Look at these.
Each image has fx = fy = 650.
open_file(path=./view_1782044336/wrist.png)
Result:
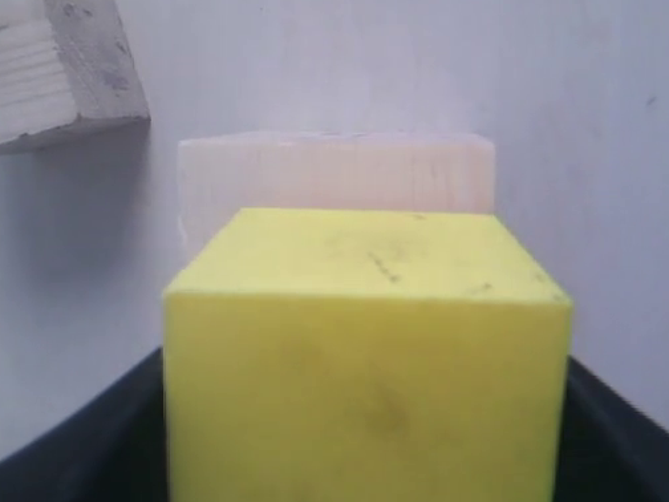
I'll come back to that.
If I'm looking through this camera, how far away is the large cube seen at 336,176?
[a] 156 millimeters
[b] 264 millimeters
[a] 156 millimeters

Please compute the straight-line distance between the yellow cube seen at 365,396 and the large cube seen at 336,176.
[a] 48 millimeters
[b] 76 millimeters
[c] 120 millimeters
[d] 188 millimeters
[b] 76 millimeters

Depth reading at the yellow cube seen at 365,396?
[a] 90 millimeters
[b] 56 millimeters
[a] 90 millimeters

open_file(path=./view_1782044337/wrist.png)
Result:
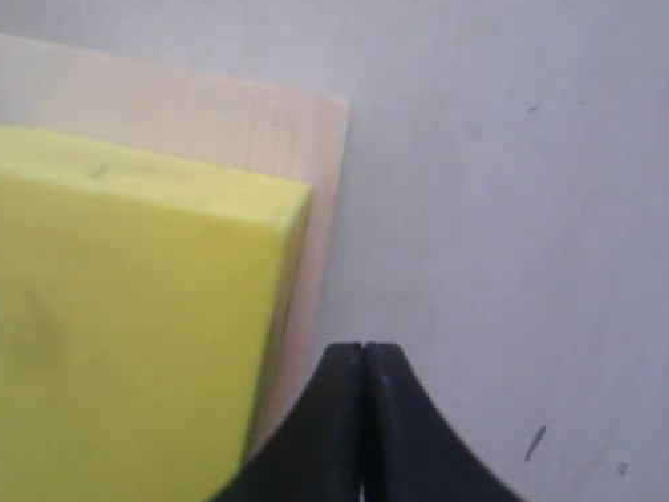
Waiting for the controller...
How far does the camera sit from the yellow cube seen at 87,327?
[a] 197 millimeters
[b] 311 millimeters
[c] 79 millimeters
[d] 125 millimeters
[c] 79 millimeters

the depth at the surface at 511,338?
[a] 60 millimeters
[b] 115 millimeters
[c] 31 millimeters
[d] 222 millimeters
[d] 222 millimeters

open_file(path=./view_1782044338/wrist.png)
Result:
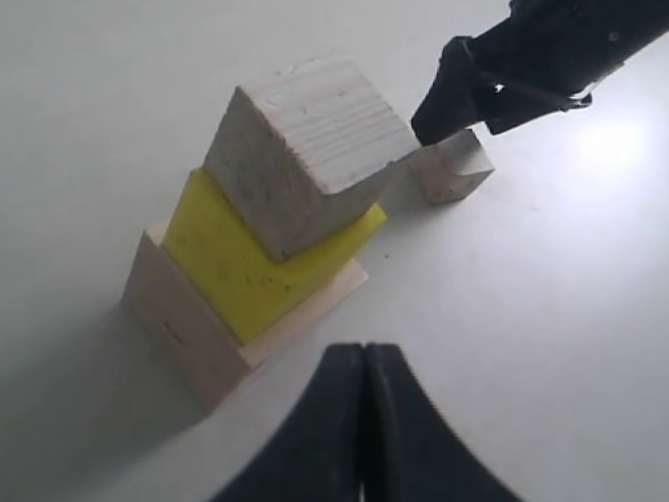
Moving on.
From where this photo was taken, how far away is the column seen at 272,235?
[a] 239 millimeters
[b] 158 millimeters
[a] 239 millimeters

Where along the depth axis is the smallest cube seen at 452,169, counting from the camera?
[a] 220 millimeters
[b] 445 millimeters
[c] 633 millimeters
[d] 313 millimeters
[b] 445 millimeters

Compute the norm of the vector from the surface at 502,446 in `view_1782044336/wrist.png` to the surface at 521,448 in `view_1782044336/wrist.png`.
3 millimeters

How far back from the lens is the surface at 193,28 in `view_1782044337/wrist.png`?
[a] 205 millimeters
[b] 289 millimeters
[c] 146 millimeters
[a] 205 millimeters

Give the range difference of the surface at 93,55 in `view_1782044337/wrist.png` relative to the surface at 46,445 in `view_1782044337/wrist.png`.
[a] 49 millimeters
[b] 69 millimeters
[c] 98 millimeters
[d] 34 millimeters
[a] 49 millimeters

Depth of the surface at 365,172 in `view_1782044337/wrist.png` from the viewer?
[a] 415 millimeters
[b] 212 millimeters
[b] 212 millimeters

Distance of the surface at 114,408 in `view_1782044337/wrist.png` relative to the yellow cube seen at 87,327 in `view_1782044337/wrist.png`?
10 millimeters

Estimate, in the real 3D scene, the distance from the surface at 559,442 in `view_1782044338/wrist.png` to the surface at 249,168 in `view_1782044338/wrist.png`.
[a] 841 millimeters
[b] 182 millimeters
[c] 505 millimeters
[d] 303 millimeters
[d] 303 millimeters

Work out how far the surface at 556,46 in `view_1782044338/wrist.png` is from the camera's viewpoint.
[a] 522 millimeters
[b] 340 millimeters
[b] 340 millimeters

